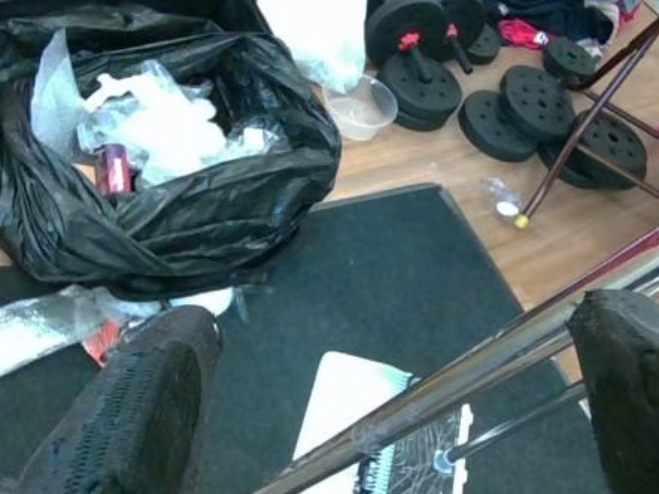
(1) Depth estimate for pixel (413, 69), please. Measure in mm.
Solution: 1404
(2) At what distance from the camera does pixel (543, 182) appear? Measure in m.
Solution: 1.320
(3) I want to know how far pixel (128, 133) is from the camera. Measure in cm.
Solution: 91.3
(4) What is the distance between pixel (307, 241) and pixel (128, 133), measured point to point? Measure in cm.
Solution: 36.9
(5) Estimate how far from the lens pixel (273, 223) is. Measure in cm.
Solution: 96.4
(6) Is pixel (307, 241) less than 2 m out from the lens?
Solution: yes
